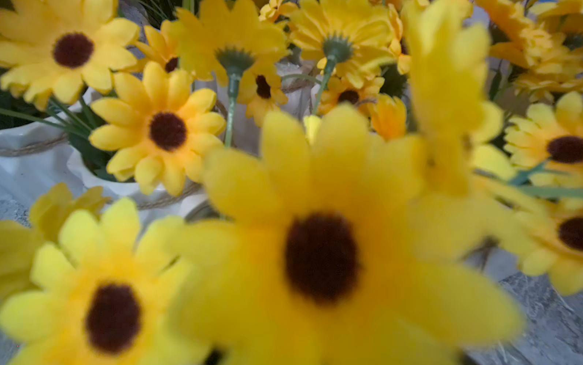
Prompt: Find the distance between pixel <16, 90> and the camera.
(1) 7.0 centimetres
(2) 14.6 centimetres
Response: 1

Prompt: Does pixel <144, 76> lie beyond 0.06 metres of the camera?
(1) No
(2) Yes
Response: 2

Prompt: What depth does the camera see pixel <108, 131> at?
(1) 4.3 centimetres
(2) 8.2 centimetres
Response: 2

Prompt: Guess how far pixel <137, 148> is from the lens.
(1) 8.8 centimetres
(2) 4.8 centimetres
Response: 1

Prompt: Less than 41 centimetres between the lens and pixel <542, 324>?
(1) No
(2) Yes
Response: 2

